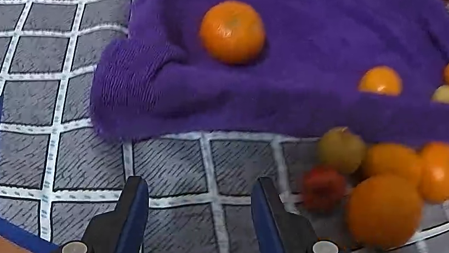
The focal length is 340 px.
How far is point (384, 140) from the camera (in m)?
0.198
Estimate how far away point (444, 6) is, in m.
0.319
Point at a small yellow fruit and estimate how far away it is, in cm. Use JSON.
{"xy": [341, 149], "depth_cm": 17.2}
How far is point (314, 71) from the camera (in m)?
0.234
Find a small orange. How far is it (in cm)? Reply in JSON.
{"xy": [232, 27], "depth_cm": 20.1}
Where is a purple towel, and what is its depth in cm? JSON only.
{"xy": [338, 17], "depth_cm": 29.3}
